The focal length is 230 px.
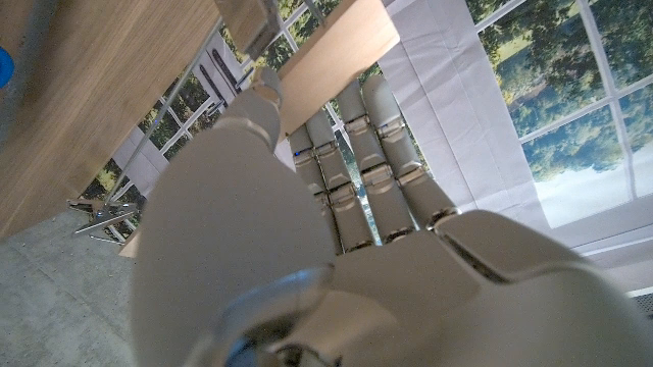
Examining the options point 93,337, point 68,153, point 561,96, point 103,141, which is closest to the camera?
point 561,96

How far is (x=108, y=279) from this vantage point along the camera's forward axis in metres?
0.780

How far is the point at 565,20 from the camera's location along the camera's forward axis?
347 mm

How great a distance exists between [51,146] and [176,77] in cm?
25.2

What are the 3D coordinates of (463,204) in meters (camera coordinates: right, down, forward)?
(0.307, 0.031, 0.490)

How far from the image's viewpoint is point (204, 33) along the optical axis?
444 mm

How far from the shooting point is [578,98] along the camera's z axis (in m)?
0.375

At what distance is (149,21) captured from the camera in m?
0.332

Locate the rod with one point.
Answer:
[332,51]

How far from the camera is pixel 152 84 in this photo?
0.473 metres

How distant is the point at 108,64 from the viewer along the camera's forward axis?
0.349 m

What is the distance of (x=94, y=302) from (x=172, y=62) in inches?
30.13

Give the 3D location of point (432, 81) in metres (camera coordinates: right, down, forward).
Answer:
(0.202, -0.181, 0.414)

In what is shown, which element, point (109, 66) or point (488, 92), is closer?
point (109, 66)

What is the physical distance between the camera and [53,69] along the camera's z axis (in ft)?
0.967

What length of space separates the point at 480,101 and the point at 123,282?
1162 millimetres

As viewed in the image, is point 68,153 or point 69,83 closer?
point 69,83

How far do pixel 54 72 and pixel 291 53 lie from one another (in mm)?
343
